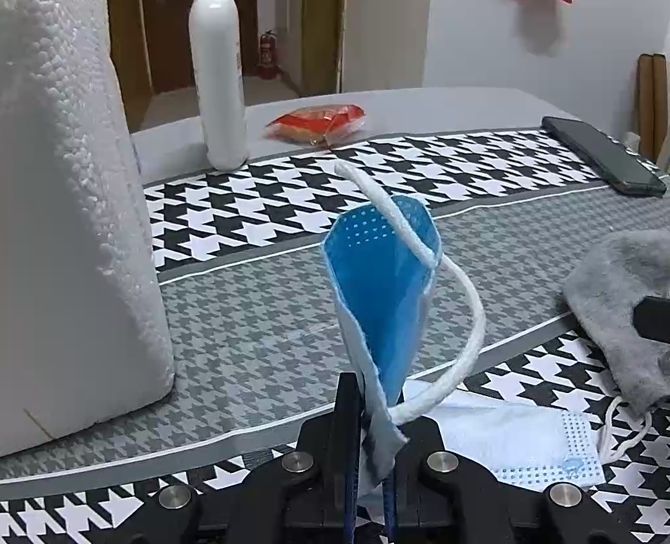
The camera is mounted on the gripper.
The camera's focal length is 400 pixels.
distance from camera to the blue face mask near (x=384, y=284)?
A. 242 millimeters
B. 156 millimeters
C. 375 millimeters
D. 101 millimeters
D
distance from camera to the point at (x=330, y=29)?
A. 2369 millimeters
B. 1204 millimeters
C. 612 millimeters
A
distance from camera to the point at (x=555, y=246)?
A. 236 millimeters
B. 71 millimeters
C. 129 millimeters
A
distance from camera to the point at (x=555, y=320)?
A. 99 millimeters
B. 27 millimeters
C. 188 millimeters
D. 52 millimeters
C
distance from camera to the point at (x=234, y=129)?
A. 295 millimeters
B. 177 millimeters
A
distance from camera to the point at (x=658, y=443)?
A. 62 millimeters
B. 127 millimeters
B
